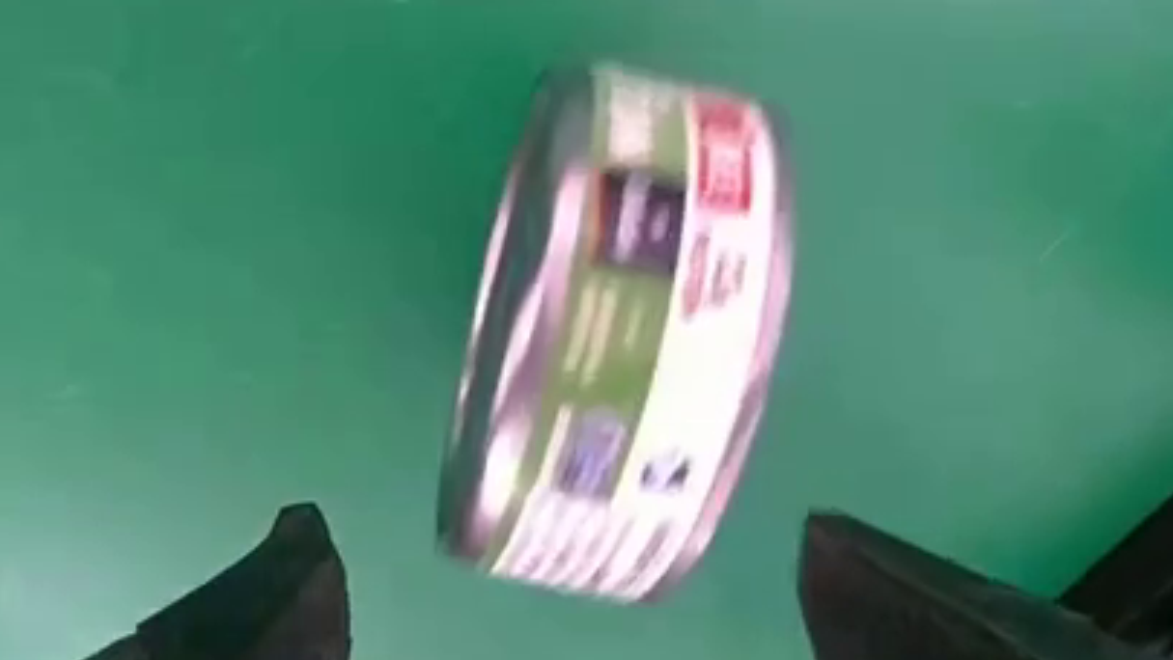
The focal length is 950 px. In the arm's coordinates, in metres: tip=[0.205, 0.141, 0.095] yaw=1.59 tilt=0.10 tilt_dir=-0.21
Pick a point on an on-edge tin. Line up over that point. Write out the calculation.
On-edge tin: at (629, 316)
Spot straight below the gripper: (572, 484)
Offset right in the image ≈ 0.006 m
Offset up in the image ≈ 0.022 m
Image right, in the arm's axes = (cos(yaw), sin(yaw)) = (cos(1.59), sin(1.59)) = (-0.019, 1.000)
Image up, in the arm's axes = (-sin(yaw), cos(yaw)) = (-1.000, -0.019)
Move = offset right · image right + offset up · image up = 0.006 · (-0.019, 1.000) + 0.022 · (-1.000, -0.019) = (-0.022, 0.006) m
New position = tip + move = (0.205, 0.141) + (-0.022, 0.006) = (0.183, 0.147) m
Distance to move = √((-0.022)² + 0.006²) = 0.023 m
Lined up to begin with (within 0.02 m)? 0.023 ≥ 0.02, so no
